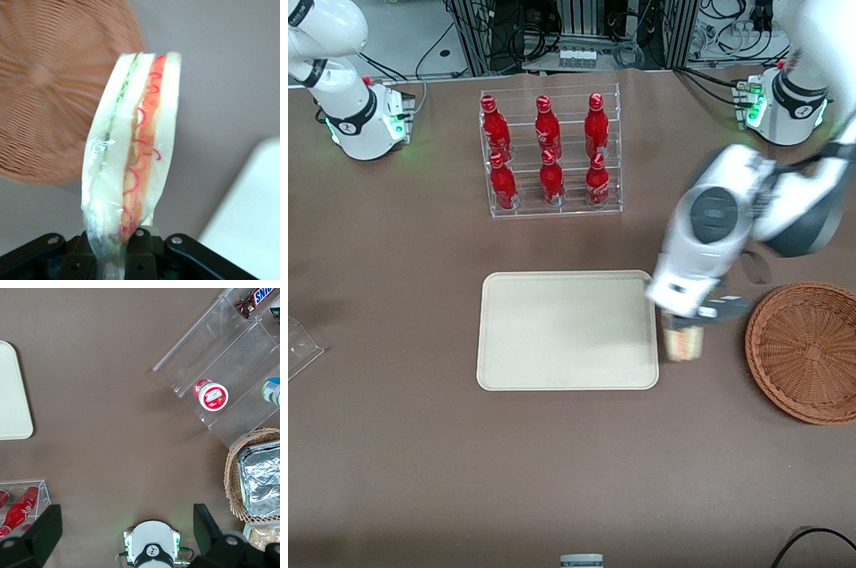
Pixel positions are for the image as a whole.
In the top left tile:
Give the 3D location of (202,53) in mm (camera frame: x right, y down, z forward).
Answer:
(84, -116, 305)

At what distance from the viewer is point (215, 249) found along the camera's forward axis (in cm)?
36.3

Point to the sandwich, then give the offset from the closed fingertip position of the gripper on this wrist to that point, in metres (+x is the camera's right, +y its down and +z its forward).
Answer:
[129, 157], offset (0.007, -0.045, -0.038)

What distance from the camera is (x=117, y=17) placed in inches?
10.75

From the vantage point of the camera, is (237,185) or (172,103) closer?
(172,103)

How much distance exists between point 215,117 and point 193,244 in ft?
0.800

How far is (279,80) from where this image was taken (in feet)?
0.993

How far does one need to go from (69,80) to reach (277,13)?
0.284 metres

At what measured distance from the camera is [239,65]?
30.4cm

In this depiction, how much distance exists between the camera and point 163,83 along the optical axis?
0.486ft

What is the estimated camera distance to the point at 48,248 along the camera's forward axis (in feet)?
0.336

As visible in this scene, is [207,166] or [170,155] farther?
[207,166]

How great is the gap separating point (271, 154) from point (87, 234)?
0.988ft

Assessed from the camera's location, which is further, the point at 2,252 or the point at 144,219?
the point at 2,252

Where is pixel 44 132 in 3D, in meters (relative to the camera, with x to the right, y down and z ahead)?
(-0.142, -0.011, 0.335)

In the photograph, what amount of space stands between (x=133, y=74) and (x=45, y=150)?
0.238 metres

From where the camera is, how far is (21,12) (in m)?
0.306

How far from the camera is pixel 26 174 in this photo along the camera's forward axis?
0.312m
